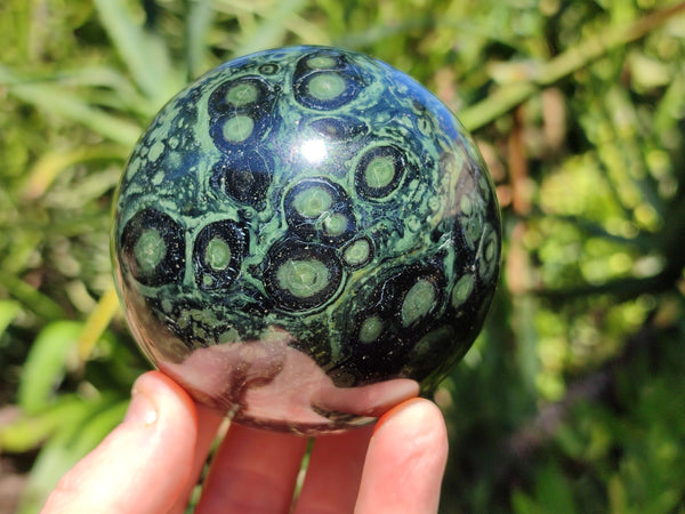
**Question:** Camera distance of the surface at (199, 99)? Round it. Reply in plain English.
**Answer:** Seen from the camera, the surface at (199, 99) lies at a depth of 21 centimetres.

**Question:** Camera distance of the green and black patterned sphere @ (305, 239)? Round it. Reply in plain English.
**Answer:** Seen from the camera, the green and black patterned sphere @ (305, 239) lies at a depth of 20 centimetres.

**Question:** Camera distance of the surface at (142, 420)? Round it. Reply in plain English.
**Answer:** Seen from the camera, the surface at (142, 420) lies at a depth of 22 centimetres.

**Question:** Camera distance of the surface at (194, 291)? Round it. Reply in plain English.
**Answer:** Seen from the camera, the surface at (194, 291) lies at a depth of 20 centimetres.

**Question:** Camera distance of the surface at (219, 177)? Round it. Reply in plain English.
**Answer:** Seen from the camera, the surface at (219, 177) lies at a depth of 20 centimetres.

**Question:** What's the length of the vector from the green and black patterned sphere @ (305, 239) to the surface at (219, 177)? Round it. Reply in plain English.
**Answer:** Going straight from the green and black patterned sphere @ (305, 239) to the surface at (219, 177) covers 2 centimetres.

